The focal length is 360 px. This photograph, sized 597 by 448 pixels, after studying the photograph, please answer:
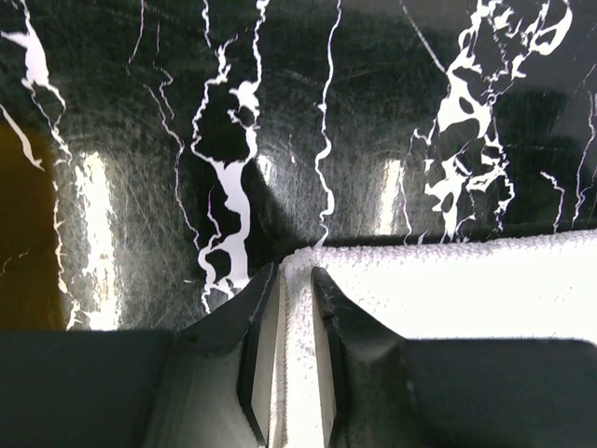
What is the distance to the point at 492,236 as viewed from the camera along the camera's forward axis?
0.600ft

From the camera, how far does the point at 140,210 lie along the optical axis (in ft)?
0.433

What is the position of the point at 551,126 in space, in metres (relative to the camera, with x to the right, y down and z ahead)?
(0.119, -0.048, 0.171)

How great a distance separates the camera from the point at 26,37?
10.7 centimetres

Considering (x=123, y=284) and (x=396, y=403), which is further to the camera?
(x=123, y=284)

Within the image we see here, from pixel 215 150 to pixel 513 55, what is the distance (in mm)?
131

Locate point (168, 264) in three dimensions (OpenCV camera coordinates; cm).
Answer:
(-5.1, 1.4, 14.2)

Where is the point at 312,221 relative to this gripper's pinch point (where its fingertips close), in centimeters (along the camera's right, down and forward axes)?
(0.7, -2.2, 0.3)

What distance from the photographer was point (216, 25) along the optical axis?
11.9 centimetres

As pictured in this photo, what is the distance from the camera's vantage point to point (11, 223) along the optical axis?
0.122m

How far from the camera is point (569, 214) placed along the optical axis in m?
0.193

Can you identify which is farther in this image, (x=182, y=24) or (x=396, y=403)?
(x=182, y=24)

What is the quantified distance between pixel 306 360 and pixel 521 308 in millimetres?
114

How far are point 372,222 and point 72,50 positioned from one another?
0.125 meters

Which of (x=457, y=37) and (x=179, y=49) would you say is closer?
(x=179, y=49)

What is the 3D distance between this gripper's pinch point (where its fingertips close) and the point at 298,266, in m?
0.005

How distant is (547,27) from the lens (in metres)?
0.153

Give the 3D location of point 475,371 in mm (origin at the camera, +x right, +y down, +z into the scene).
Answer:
(16, 13, 32)

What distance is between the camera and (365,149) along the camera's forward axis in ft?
0.487

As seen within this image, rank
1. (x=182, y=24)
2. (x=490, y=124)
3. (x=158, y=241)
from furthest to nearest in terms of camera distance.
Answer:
(x=490, y=124)
(x=158, y=241)
(x=182, y=24)

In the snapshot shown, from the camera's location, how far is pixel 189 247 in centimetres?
14.2

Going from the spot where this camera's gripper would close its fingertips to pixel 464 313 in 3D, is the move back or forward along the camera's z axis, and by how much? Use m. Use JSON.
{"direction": "forward", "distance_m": 0.025}

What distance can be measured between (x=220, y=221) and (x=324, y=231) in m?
0.044

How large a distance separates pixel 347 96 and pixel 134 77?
0.247 feet

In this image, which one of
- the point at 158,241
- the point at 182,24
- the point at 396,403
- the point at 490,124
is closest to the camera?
the point at 396,403

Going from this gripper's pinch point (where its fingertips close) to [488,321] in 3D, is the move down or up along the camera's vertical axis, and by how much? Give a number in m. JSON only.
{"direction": "down", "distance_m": 0.028}

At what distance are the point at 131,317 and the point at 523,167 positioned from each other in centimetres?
18.9
